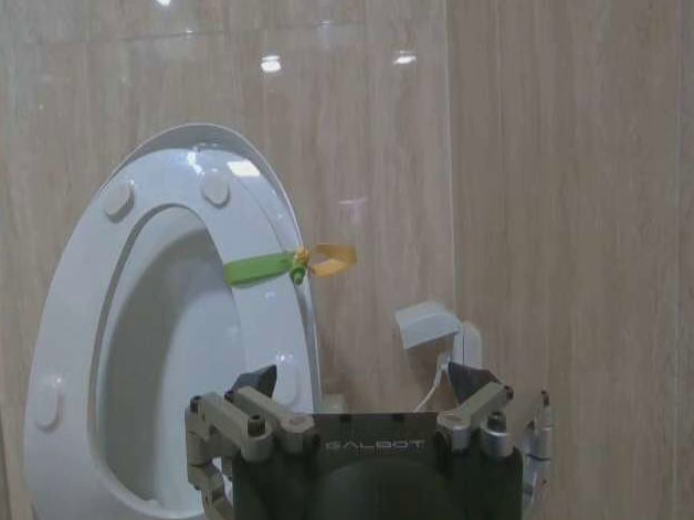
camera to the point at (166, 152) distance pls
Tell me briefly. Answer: From the viewpoint of this photo, the point at (166, 152) is 480 mm away.
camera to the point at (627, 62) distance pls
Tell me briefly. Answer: From the viewpoint of this photo, the point at (627, 62) is 349 mm away.
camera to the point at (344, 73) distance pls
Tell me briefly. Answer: From the viewpoint of this photo, the point at (344, 73) is 757 mm away.
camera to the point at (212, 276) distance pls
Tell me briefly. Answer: From the viewpoint of this photo, the point at (212, 276) is 523 mm away.
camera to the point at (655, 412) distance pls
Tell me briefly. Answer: From the viewpoint of this photo, the point at (655, 412) is 320 mm away.
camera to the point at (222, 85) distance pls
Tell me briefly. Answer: From the viewpoint of this photo, the point at (222, 85) is 754 mm away.
